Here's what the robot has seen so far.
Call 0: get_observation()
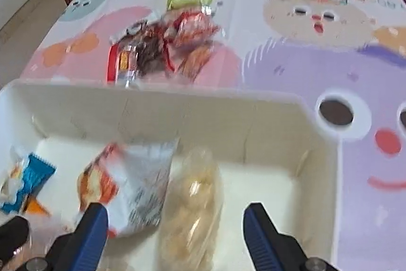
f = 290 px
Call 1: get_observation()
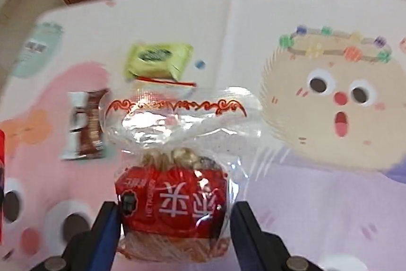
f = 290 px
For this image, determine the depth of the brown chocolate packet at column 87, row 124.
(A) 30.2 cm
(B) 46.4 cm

(A) 30.2 cm

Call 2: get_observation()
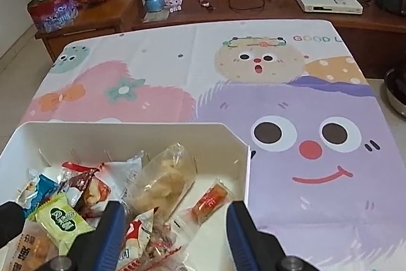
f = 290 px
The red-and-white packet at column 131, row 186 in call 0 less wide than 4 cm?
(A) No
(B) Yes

(A) No

